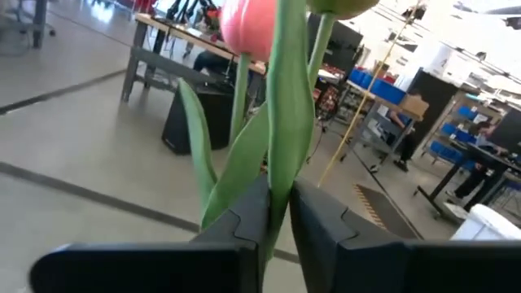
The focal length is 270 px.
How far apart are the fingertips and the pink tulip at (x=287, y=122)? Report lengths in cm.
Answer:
The pink tulip at (x=287, y=122) is 3.1 centimetres away.
